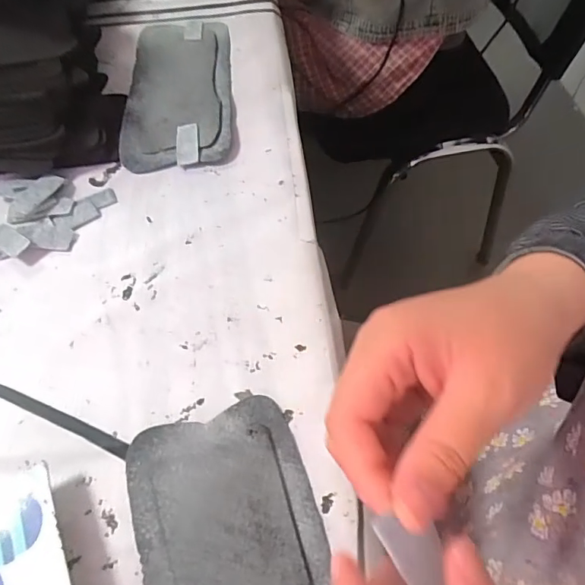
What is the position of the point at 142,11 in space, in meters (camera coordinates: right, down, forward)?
(-0.183, -0.343, 0.571)

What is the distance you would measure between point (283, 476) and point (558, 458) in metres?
0.159

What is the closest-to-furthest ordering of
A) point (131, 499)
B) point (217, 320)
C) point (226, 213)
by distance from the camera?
1. point (131, 499)
2. point (217, 320)
3. point (226, 213)

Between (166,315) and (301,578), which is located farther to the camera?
(166,315)

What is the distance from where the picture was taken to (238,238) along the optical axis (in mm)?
369

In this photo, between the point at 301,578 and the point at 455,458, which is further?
the point at 301,578

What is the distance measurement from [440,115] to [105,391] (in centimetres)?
85.3

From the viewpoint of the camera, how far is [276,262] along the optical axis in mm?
355

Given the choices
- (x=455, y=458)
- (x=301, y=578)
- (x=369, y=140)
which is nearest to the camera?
(x=455, y=458)

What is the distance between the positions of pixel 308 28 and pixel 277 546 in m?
0.789

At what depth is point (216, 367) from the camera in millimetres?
311

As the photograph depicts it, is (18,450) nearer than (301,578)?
No

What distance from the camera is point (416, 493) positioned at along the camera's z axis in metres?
0.160

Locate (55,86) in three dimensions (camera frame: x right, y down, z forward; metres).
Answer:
(-0.200, -0.174, 0.395)

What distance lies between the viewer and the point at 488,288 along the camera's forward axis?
21.4 centimetres

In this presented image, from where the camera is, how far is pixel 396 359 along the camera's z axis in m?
0.179

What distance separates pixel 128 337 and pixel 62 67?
0.842 ft

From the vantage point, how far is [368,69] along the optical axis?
31.08 inches

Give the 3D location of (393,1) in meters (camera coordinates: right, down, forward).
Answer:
(0.156, -0.449, 0.721)

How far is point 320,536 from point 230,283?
17.9 cm

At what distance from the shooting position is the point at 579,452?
252 millimetres

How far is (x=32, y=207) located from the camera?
37.3 centimetres

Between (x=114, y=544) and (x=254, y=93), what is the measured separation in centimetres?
40.2
